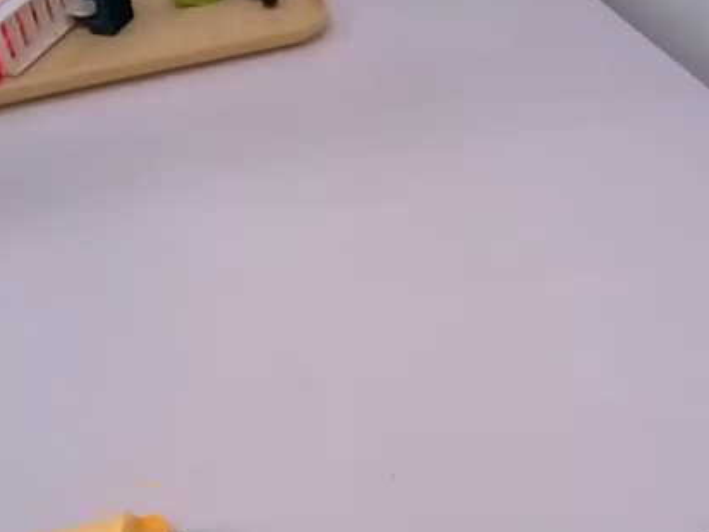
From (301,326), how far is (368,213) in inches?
3.22

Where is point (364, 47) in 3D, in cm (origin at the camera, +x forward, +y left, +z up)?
(48.2, -0.7, 15.0)

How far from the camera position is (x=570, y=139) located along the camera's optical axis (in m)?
0.40

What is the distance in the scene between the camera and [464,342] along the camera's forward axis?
296 millimetres

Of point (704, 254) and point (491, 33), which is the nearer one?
point (704, 254)

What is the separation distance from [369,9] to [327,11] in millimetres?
41

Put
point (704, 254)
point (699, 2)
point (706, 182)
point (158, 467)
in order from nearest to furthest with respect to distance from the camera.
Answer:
point (158, 467)
point (704, 254)
point (706, 182)
point (699, 2)

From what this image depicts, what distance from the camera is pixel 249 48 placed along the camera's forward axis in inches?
18.80

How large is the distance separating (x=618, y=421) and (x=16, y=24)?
0.44m

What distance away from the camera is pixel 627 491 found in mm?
242

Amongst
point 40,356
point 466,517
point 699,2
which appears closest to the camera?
point 466,517

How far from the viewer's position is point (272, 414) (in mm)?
275

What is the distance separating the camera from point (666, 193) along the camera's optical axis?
1.178 ft

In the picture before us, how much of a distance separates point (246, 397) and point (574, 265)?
167mm

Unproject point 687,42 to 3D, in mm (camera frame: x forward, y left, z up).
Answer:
(470, -226, 151)

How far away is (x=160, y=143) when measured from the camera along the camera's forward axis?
16.31 inches

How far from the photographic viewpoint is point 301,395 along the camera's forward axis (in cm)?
28.1

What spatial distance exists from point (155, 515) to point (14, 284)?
0.562 feet

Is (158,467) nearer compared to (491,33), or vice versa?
(158,467)

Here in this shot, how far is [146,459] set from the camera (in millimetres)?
263

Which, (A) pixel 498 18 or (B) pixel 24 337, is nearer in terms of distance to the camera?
(B) pixel 24 337

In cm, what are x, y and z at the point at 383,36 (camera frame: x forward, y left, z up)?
(49.0, -2.0, 16.0)

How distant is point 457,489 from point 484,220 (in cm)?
15.2
